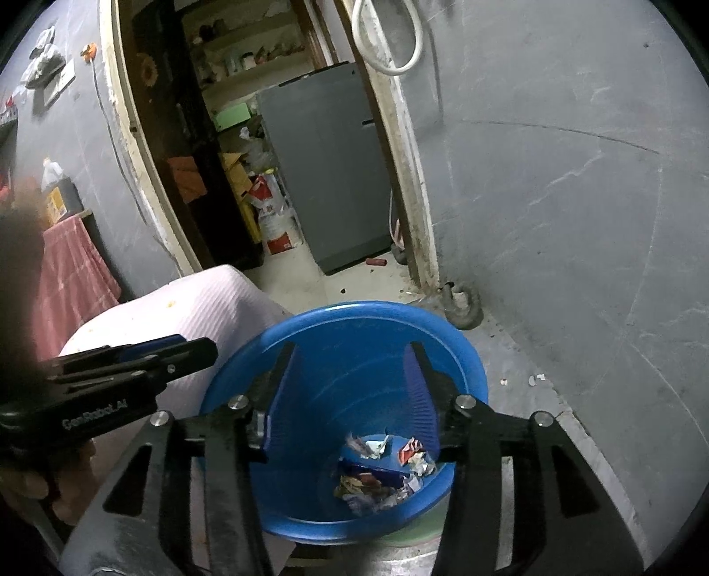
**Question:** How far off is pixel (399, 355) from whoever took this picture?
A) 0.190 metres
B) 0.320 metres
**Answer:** B)

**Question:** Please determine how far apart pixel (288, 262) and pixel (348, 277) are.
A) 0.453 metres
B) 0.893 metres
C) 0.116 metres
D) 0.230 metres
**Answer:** A)

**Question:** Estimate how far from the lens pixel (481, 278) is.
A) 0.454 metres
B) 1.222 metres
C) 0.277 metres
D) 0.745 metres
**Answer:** D)

